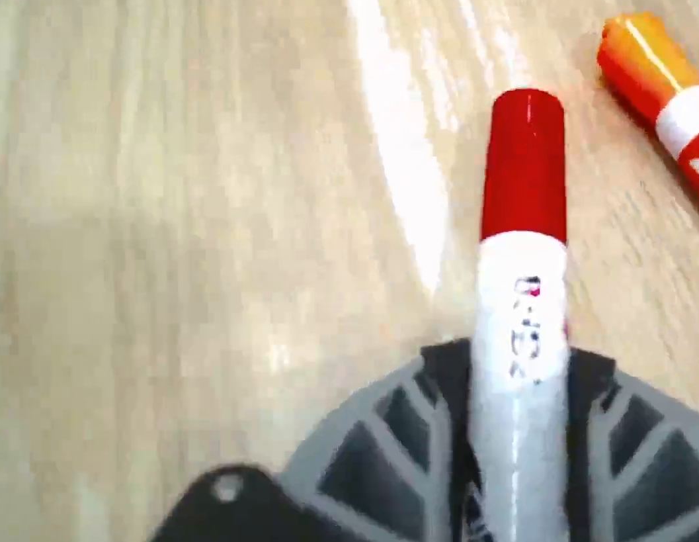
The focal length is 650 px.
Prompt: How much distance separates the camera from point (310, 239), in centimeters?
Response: 14.1

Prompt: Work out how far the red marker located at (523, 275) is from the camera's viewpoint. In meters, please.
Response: 0.109

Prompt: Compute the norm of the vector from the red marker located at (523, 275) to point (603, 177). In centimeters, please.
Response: 4.7

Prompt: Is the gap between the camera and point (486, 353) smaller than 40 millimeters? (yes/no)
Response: No.

